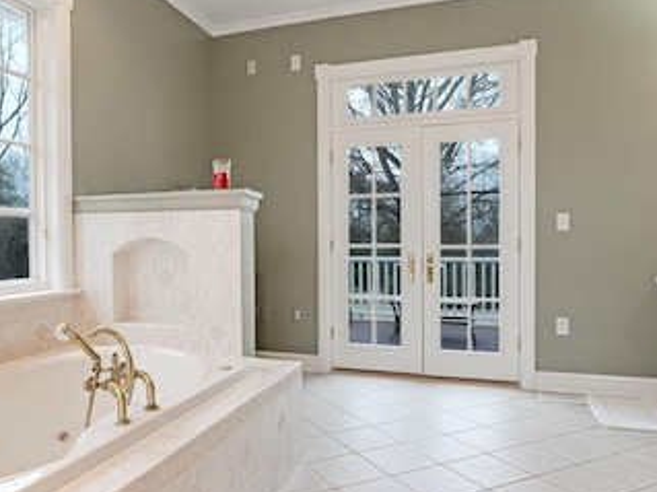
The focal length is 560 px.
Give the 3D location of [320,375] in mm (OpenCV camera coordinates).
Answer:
(-84, 998, 4282)

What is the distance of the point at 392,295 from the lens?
427cm

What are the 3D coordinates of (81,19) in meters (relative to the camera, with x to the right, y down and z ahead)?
(-1.40, -1.27, 3.02)

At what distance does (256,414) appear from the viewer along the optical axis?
2043mm

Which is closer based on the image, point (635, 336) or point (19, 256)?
point (19, 256)

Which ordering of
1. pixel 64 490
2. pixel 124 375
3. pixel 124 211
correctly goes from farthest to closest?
pixel 124 211 → pixel 124 375 → pixel 64 490

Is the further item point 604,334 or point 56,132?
point 604,334

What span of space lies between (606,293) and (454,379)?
117cm

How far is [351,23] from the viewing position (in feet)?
14.1

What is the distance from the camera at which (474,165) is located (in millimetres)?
4099

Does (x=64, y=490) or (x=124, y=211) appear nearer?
(x=64, y=490)

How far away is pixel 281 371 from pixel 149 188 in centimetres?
188

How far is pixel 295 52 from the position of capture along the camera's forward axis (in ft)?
14.5

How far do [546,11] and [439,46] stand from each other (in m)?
0.72

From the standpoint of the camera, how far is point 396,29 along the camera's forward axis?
4216 mm

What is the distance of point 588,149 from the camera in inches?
153

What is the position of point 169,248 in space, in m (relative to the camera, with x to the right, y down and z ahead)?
(-0.91, 0.01, 3.08)

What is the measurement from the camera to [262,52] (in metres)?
4.50

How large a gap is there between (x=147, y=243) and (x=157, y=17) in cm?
171

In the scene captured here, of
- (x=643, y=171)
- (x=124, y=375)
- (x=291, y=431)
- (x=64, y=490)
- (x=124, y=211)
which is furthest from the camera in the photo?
(x=643, y=171)

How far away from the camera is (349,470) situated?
253 centimetres

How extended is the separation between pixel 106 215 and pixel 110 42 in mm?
1137

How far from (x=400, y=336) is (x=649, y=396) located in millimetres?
1623
